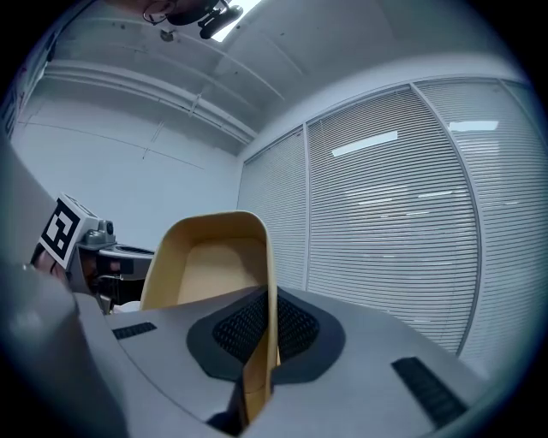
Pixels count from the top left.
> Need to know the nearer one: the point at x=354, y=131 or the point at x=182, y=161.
the point at x=354, y=131
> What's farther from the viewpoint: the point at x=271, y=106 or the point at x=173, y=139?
the point at x=271, y=106
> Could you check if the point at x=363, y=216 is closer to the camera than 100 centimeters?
yep
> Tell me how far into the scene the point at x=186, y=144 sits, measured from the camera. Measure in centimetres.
128.7 centimeters
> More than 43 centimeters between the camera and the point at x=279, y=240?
yep
